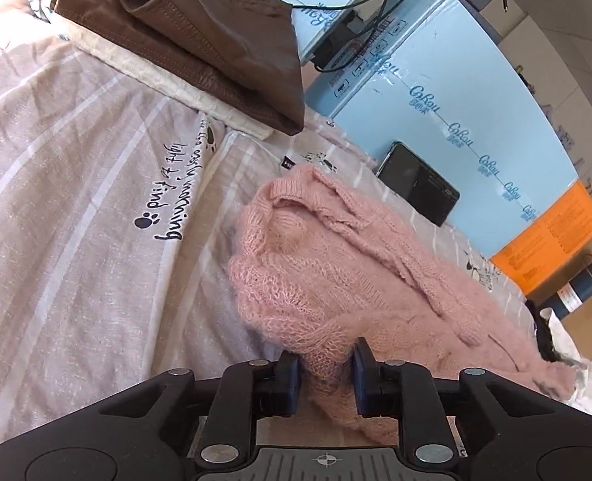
Q1. Give me the depth of the folded brown garment seen at column 210, row 29.
(A) 31.7in
(B) 9.1in
(C) 17.0in
(D) 4.9in
A1. (B) 9.1in

Q2. is the spot at pixel column 553, row 369 more distant from the lens than the striped beige duvet seen at column 58, row 225
(A) No
(B) Yes
A2. (B) Yes

Q3. Is the spot at pixel column 183, row 228 out past 3in from the camera?
(A) Yes
(B) No
A3. (A) Yes

